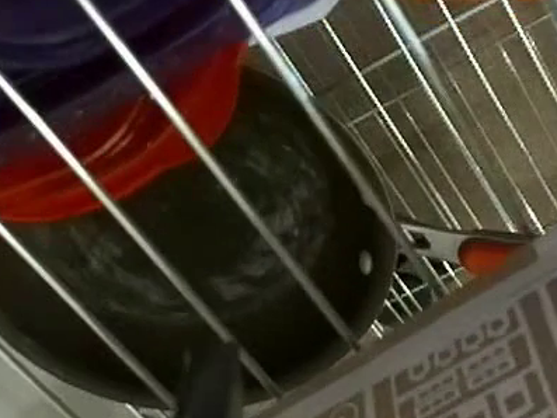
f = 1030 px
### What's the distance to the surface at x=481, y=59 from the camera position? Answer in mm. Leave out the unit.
1325

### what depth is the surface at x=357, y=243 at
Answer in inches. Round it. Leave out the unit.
25

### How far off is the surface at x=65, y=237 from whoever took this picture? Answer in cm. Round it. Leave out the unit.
67

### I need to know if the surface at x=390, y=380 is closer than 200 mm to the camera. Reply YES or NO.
NO

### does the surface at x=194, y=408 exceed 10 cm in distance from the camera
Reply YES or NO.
YES

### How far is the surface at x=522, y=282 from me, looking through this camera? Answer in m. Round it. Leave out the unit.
0.27

